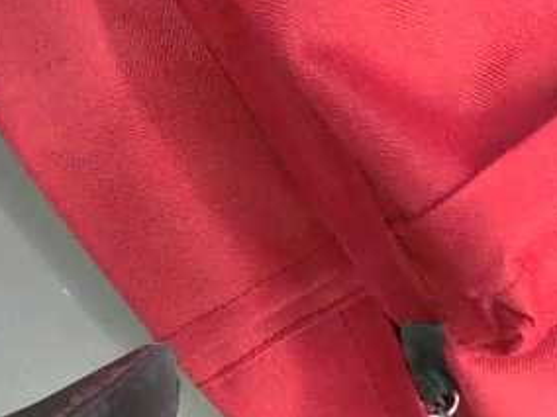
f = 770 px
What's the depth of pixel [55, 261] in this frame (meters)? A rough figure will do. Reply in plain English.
The distance between the lens and pixel [55, 261] is 0.25 m.
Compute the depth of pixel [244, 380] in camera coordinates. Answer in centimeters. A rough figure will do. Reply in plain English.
Pixel [244, 380] is at a depth of 24 cm.
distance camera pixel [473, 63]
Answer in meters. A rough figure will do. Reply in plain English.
Pixel [473, 63] lies at roughly 0.19 m from the camera.
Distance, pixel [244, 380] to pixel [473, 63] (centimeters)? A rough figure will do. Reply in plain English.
Measured in 3D, the distance from pixel [244, 380] to pixel [473, 63] is 12 cm.
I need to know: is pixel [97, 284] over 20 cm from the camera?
yes
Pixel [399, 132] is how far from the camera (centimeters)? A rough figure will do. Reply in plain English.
The camera sees pixel [399, 132] at a depth of 18 cm.
